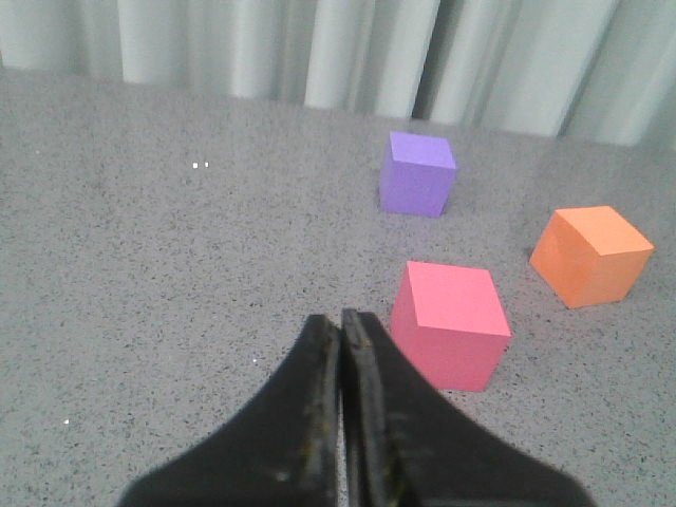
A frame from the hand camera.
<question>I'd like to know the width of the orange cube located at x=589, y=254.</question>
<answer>8.9 centimetres</answer>
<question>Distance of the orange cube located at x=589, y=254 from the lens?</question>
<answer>42.0 centimetres</answer>
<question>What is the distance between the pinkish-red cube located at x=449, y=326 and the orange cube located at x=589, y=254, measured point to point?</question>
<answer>16.9 centimetres</answer>
